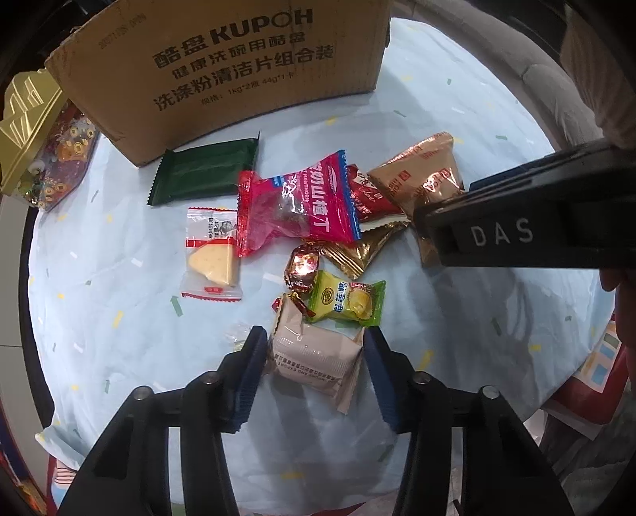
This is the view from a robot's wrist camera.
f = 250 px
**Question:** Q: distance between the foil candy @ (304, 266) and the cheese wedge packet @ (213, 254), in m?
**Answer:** 0.058 meters

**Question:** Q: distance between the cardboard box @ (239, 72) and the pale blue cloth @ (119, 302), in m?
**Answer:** 0.194 meters

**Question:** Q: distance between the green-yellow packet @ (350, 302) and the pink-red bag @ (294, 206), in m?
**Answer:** 0.059 meters

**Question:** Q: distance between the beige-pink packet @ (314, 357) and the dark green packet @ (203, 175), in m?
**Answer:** 0.145 meters

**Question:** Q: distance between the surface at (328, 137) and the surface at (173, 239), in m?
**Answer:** 0.139 meters

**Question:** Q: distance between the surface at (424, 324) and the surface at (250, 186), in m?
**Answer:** 0.136 meters

